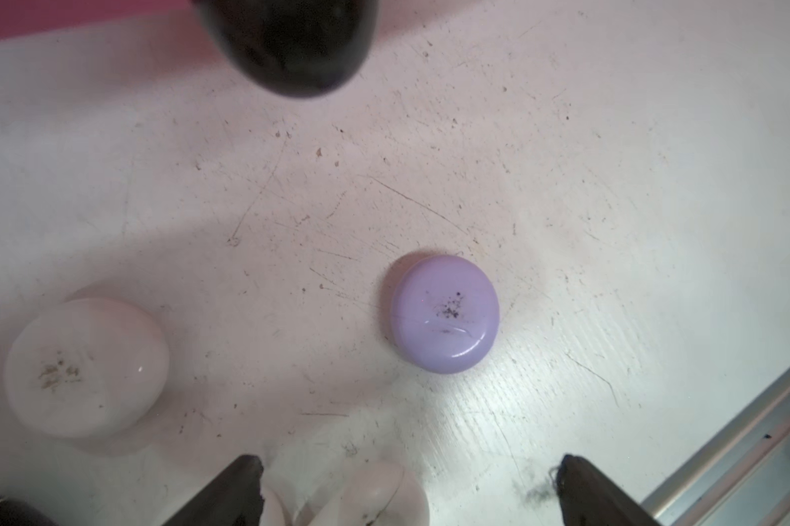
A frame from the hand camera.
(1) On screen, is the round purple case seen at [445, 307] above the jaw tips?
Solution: Yes
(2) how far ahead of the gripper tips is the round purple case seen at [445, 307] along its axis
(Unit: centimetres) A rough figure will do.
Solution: About 6 cm
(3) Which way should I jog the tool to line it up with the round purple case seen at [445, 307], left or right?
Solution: Right
